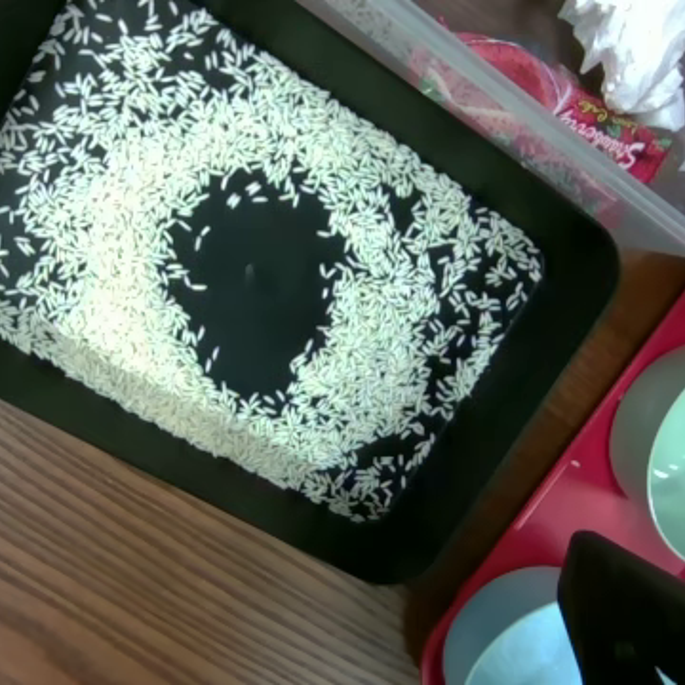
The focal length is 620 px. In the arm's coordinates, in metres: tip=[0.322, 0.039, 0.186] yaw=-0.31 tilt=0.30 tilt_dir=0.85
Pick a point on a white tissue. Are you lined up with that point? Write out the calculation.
White tissue: at (636, 35)
Spot straight below the gripper: (213, 341)
Offset right in the image ≈ 0.169 m
Offset up in the image ≈ 0.131 m
Image right, in the arm's axes = (cos(yaw), sin(yaw)) = (cos(-0.31), sin(-0.31)) = (0.952, -0.305)
Image up, in the arm's axes = (-sin(yaw), cos(yaw)) = (0.305, 0.952)
Move = offset right * image right + offset up * image up = 0.169 * (0.952, -0.305) + 0.131 * (0.305, 0.952) = (0.201, 0.073) m
New position = tip + move = (0.322, 0.039) + (0.201, 0.073) = (0.523, 0.112) m
Length of the move = sqrt(0.201^2 + 0.073^2) = 0.214 m
Lined up (within 0.02 m)? 0.214 >= 0.02, so no
